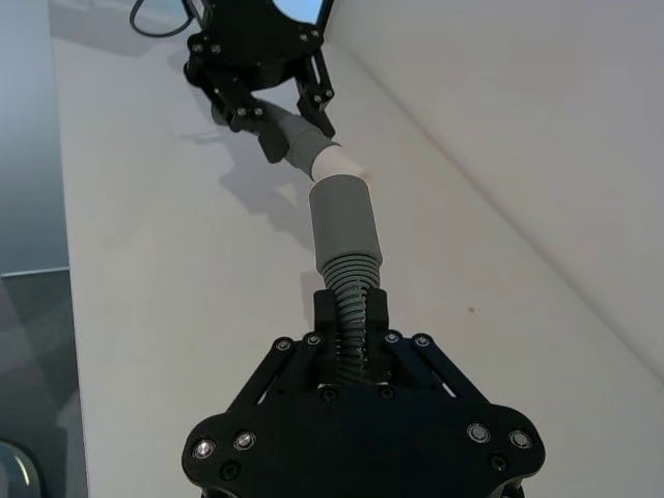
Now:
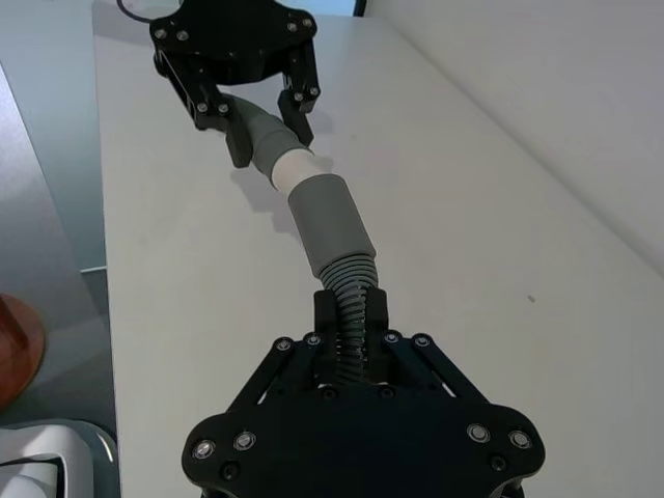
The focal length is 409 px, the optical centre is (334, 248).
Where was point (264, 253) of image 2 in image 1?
[233, 263]
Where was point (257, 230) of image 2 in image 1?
[227, 240]
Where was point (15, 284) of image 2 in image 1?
out of view
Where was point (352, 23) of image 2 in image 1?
hidden
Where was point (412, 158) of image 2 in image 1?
hidden
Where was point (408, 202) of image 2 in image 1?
hidden
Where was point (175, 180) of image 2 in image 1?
[143, 184]
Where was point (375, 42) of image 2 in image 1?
hidden
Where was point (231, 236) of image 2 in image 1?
[201, 244]
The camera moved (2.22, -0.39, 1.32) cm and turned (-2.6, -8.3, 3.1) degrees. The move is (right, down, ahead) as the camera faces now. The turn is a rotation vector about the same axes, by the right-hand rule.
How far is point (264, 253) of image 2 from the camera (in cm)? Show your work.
In image 1: (233, 263)
Lens distortion: small
Without the rotation = (233, 263) rotated by (2.6, 8.3, -3.1) degrees = (295, 248)
Shift in x = 295 - 264 = 31 px
Pixels from centre = 295 - 334 = -39 px
Depth = (focal length * move right - pixels from centre * move ahead) / shift = (409 * 2.22 - (-39) * 1.32) / 31 = (907.98 - (-51.48)) / 31 = 959.46 / 31 = 31.0 cm
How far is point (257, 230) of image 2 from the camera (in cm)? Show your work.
In image 1: (227, 240)
Lens distortion: small
Without the rotation = (227, 240) rotated by (2.6, 8.3, -3.1) degrees = (288, 226)
Shift in x = 288 - 257 = 31 px
Pixels from centre = 288 - 334 = -46 px
Depth = (focal length * move right - pixels from centre * move ahead) / shift = (409 * 2.22 - (-46) * 1.32) / 31 = (907.98 - (-60.72)) / 31 = 968.7 / 31 = 31.2 cm
